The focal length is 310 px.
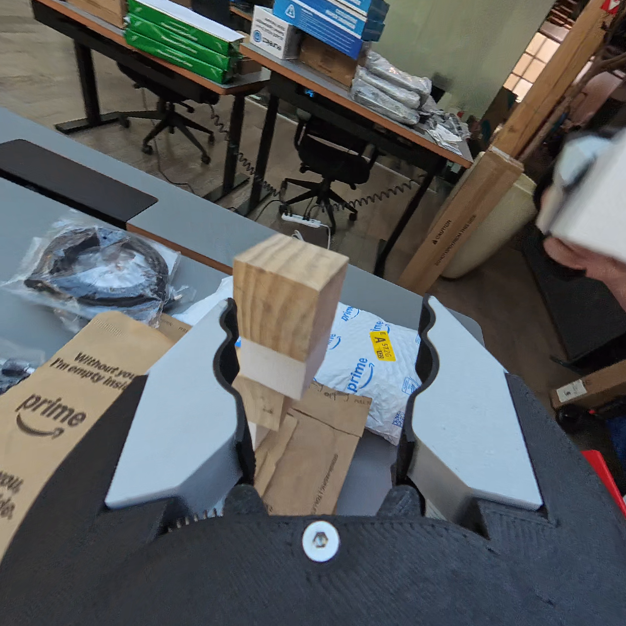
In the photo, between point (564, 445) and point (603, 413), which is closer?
point (564, 445)

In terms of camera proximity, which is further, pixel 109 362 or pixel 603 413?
pixel 603 413

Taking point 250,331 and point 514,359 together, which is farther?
point 514,359

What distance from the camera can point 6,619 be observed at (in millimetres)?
46

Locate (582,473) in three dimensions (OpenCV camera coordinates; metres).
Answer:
(0.055, 0.033, 0.059)

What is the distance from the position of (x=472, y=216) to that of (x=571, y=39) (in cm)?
127.9

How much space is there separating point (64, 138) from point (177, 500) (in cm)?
81.5

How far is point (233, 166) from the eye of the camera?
2.219m

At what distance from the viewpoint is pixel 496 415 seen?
72 millimetres

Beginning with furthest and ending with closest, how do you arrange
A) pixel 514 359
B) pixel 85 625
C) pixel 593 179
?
pixel 514 359, pixel 593 179, pixel 85 625

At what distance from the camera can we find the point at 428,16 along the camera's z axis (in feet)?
9.623

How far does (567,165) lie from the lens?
0.609 feet

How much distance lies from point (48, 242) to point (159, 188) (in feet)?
0.921

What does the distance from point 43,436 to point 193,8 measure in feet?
9.426

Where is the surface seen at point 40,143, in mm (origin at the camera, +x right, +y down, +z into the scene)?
(-489, -304, 604)

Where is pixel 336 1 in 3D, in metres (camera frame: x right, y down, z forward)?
(0.106, -1.356, 1.413)

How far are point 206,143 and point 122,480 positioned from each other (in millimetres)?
3163

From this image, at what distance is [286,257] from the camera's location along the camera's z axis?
0.177 m

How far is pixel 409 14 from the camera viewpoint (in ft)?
9.709

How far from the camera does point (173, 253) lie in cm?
48.8

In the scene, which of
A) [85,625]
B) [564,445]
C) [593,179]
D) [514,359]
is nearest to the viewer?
[85,625]

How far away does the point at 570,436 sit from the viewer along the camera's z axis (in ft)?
5.769

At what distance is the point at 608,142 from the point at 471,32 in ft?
12.659
